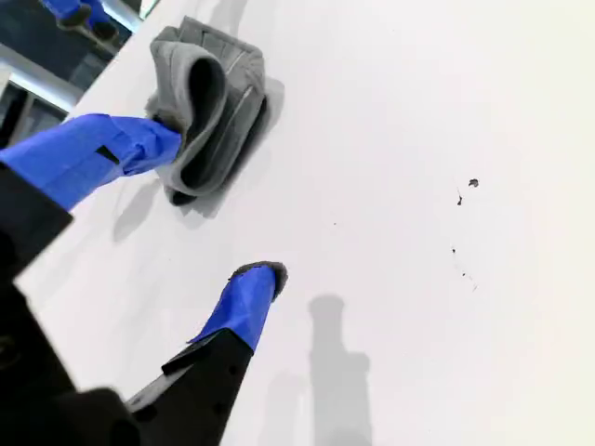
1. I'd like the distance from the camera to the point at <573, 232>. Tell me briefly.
Somewhere near 0.121 m.
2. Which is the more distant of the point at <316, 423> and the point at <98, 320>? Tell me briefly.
Farther: the point at <98, 320>
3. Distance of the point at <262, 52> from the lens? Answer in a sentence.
The camera is 0.274 m from the point at <262, 52>.
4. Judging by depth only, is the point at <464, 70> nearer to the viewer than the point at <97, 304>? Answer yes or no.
Yes
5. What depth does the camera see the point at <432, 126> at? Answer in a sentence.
I'd estimate 0.165 m.
